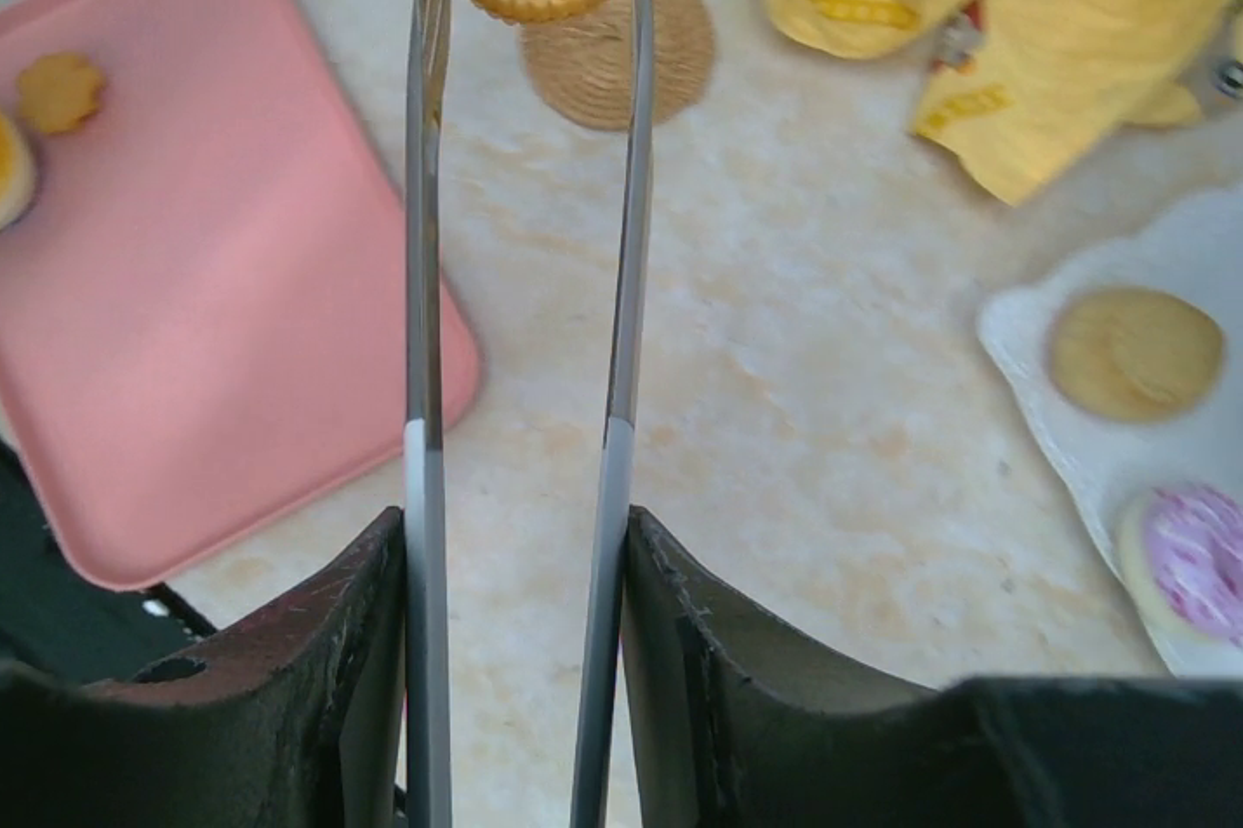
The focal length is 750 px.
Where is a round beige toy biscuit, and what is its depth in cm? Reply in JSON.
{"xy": [1137, 345], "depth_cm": 33.2}
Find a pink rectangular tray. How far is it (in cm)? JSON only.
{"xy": [179, 305], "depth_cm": 37.9}
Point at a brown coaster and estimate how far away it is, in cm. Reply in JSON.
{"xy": [574, 49], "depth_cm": 39.2}
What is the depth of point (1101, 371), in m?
0.34
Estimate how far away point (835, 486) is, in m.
0.37
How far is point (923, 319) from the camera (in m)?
0.38
